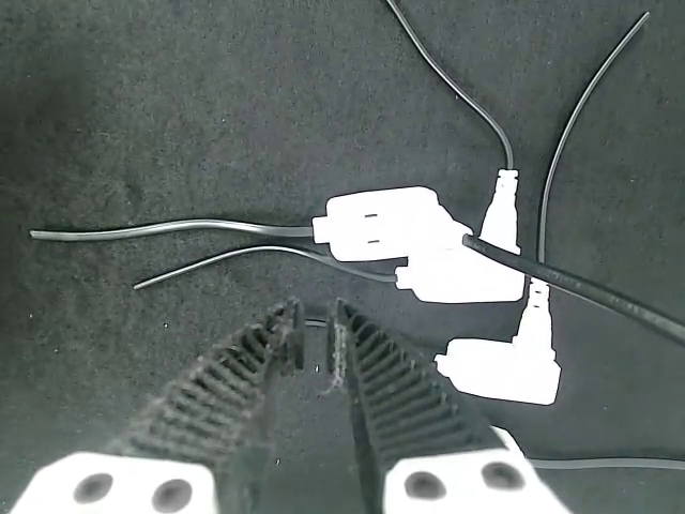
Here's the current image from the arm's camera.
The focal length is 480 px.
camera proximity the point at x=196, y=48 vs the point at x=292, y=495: point at x=196, y=48
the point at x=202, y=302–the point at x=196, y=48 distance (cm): 12.2
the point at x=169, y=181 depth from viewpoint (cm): 23.5
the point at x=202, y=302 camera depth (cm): 24.9
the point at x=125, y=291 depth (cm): 24.5
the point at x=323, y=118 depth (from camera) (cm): 23.4
